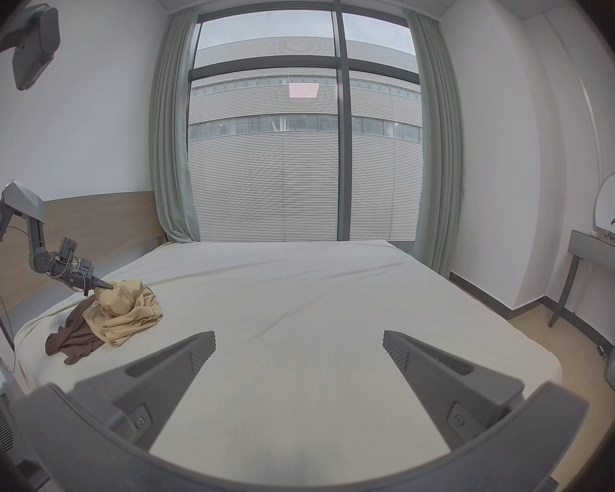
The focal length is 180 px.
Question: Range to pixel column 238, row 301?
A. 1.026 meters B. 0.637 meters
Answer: B.

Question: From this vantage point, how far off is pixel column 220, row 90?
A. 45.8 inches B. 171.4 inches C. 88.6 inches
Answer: A.

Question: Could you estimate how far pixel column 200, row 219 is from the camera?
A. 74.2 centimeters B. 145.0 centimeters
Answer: B.

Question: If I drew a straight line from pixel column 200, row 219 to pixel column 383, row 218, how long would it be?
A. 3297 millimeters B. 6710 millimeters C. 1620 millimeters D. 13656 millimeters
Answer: C.

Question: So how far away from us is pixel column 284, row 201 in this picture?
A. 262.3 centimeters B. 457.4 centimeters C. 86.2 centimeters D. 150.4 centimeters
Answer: D.

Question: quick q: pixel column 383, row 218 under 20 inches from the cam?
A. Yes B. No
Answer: B.

